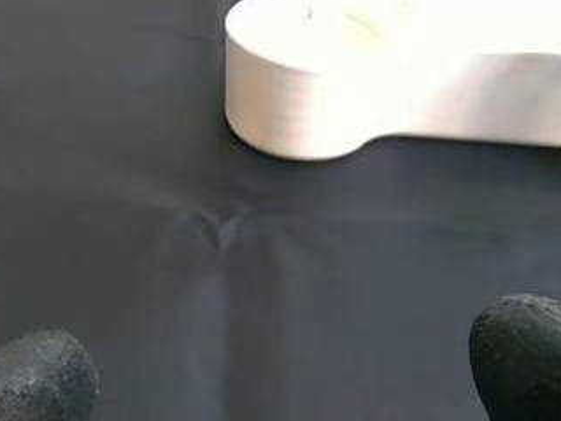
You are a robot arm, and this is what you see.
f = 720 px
<question>Which is closest to the camera between point (530, 381) and point (132, 86)?
Options: point (132, 86) | point (530, 381)</question>
<answer>point (530, 381)</answer>
<question>Along the camera's viewing axis, how much farther is point (13, 71) than point (0, 239)?
Options: 0.064 metres | 0.034 metres</question>
<answer>0.064 metres</answer>
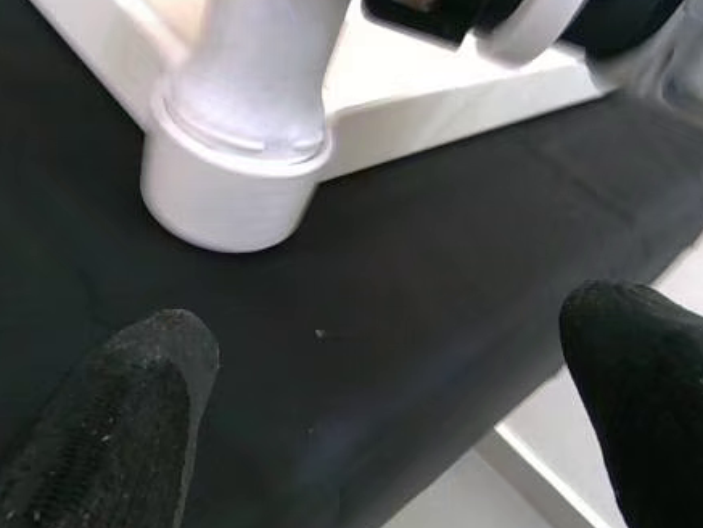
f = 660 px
<question>Which is closest to the camera between point (65, 55) and point (224, 52)?
Options: point (65, 55) | point (224, 52)</question>
<answer>point (224, 52)</answer>
<question>Along the camera's viewing axis, how much farther is point (108, 84) than point (309, 406)?
Options: 0.046 metres | 0.096 metres</question>
<answer>0.046 metres</answer>
